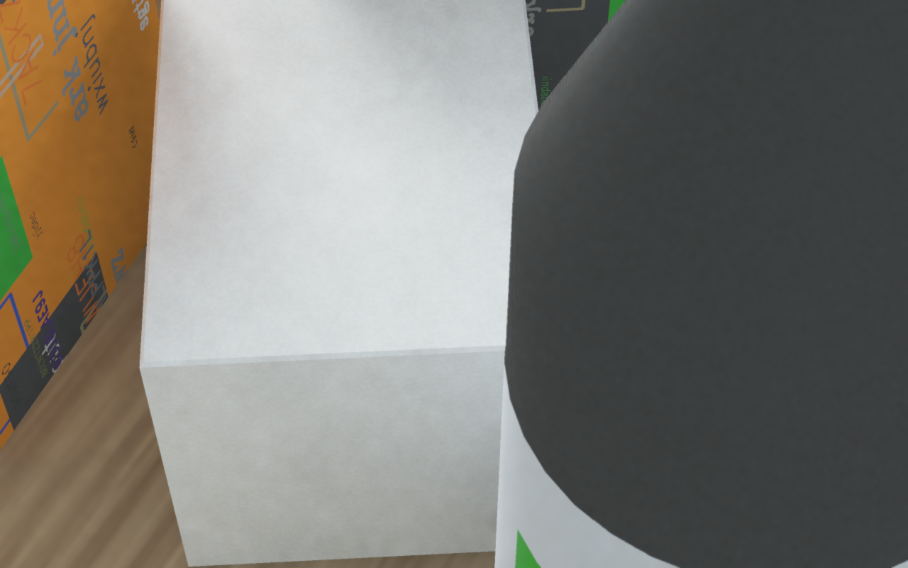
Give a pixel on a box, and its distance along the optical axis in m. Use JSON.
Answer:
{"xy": [333, 272], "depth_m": 0.357}

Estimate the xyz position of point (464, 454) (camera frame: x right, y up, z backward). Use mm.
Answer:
(2, -36, -376)

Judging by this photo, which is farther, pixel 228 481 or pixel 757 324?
pixel 228 481

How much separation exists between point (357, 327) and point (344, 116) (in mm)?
56

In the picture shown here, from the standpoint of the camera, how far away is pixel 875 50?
187 mm

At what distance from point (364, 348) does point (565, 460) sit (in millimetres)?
108

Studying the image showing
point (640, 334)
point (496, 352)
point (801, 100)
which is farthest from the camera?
point (496, 352)

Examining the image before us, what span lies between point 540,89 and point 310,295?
0.143 metres

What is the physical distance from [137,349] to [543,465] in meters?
0.217

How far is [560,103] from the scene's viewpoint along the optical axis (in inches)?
9.01

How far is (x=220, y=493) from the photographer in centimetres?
38.3

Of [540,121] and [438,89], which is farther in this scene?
[438,89]

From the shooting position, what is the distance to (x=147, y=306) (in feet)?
1.154

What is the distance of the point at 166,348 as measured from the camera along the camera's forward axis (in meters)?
0.345

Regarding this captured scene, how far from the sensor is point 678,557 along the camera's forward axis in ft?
0.789

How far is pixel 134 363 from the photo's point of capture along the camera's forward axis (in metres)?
0.444

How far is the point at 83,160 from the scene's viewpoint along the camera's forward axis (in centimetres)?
41.8

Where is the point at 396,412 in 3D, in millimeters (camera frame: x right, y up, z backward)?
(-12, -26, -362)
